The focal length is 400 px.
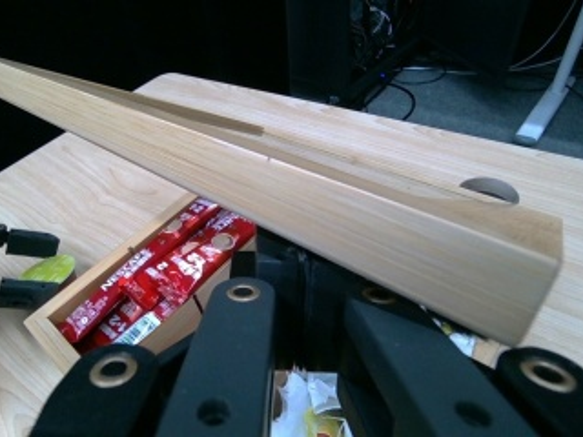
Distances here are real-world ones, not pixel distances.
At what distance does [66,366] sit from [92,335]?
41 mm

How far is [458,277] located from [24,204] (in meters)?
0.522

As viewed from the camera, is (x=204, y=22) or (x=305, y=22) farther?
(x=305, y=22)

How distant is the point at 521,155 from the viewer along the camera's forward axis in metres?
0.405

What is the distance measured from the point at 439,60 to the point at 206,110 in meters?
1.677

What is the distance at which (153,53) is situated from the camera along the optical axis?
105.8cm

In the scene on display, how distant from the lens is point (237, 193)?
0.271ft

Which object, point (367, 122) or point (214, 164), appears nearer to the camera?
point (214, 164)

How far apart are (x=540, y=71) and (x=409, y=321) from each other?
6.639ft

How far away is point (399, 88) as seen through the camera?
5.830 feet

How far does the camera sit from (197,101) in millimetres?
579

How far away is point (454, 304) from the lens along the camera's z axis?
6.4 cm

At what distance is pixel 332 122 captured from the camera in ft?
1.604

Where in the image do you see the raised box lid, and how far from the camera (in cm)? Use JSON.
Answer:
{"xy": [327, 192], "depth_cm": 7.2}

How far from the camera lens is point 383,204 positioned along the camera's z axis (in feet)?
0.219

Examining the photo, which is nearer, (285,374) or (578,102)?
(285,374)

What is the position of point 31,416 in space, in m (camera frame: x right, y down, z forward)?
(-0.186, 0.142, 0.267)

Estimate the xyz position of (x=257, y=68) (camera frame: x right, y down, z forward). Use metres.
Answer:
(-0.121, -0.533, 1.395)
